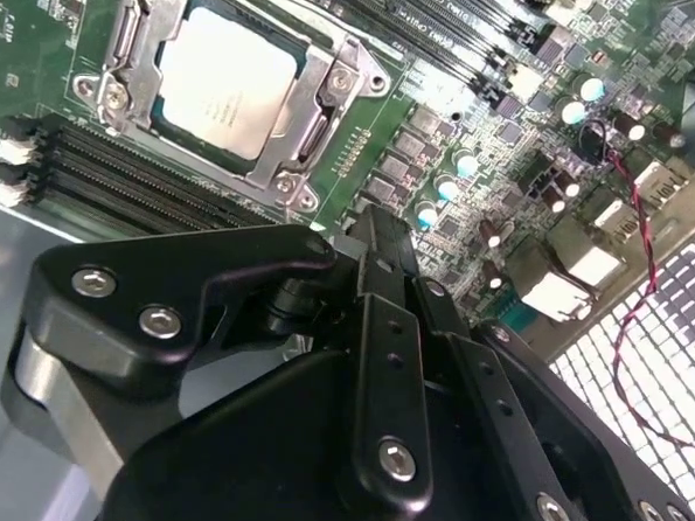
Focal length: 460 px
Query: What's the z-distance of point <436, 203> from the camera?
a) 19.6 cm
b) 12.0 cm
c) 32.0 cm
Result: a
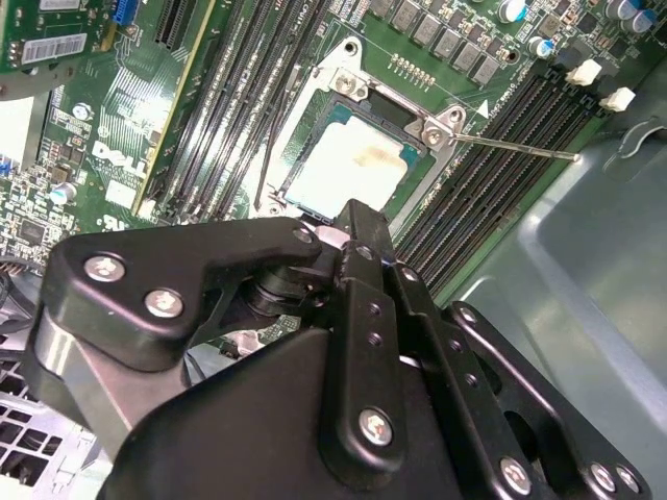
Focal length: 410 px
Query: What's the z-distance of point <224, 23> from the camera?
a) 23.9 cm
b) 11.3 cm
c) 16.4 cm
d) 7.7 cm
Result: c
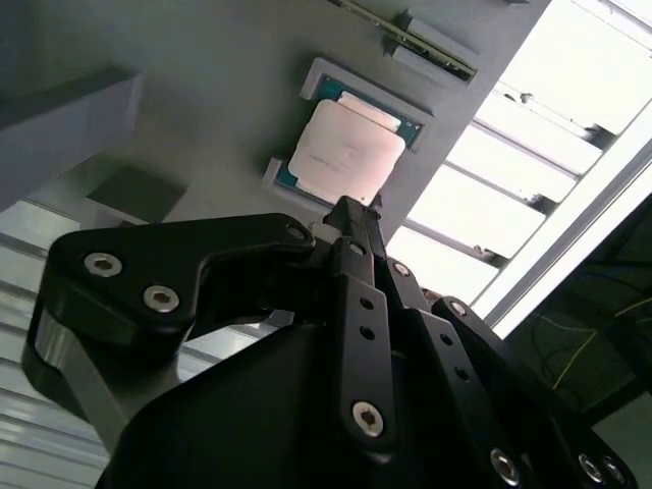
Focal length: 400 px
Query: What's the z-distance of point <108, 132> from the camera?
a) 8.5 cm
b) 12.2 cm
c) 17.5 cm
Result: c
